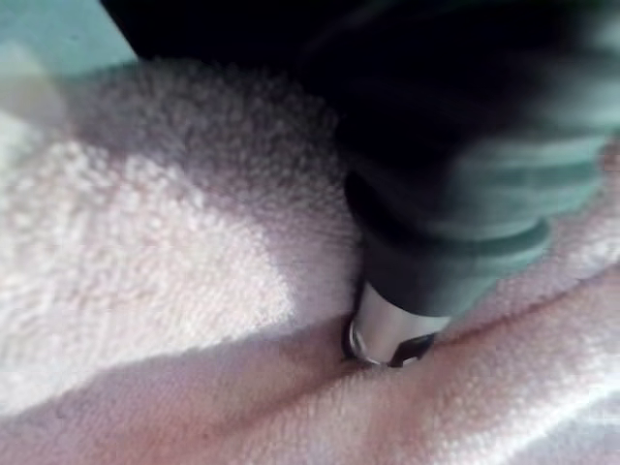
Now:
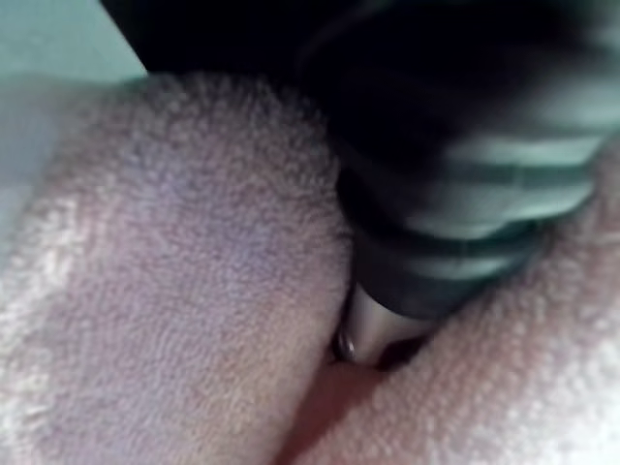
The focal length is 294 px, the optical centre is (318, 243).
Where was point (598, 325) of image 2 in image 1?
out of view
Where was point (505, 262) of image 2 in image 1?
moved
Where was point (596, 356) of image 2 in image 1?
out of view
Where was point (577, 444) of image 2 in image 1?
out of view
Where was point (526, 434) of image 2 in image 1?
out of view
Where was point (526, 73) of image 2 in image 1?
on the gripper
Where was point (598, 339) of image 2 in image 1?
out of view
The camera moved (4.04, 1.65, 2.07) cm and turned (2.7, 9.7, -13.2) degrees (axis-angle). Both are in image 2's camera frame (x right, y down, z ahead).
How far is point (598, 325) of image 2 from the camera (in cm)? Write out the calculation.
In image 1: out of view, so can't triangulate
Depth by eye ≈ 7.6 cm
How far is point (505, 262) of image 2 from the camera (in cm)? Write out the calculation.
In image 1: it moved, so can't triangulate
Depth by eye ≈ 8.2 cm
